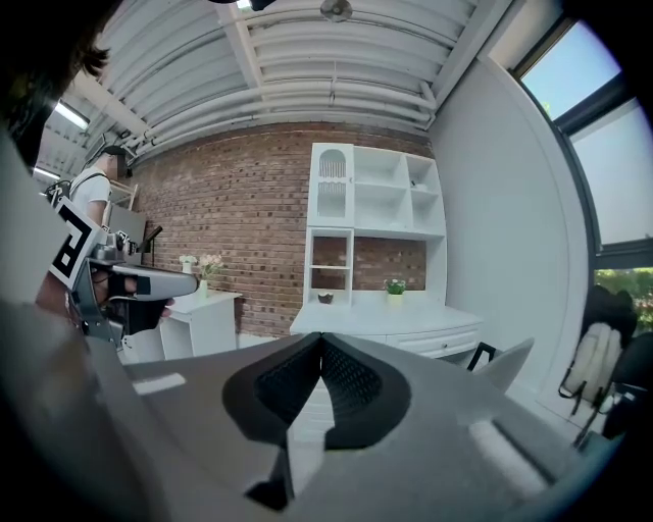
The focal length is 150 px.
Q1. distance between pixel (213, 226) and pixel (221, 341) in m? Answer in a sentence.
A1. The real-world distance between pixel (213, 226) and pixel (221, 341) is approximately 1.001 meters.

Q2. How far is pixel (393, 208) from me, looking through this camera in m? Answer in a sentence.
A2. Seen from the camera, pixel (393, 208) lies at a depth of 1.192 meters.

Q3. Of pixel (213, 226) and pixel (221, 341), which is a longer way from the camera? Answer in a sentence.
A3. In this photo, of pixel (213, 226) and pixel (221, 341), the more distant one is pixel (213, 226).

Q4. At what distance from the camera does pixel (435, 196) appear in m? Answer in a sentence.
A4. The distance from the camera to pixel (435, 196) comes out to 0.982 meters.

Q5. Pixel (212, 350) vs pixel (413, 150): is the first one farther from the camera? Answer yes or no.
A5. No

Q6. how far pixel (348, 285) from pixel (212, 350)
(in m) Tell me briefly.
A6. The distance of pixel (348, 285) from pixel (212, 350) is about 1.018 meters.

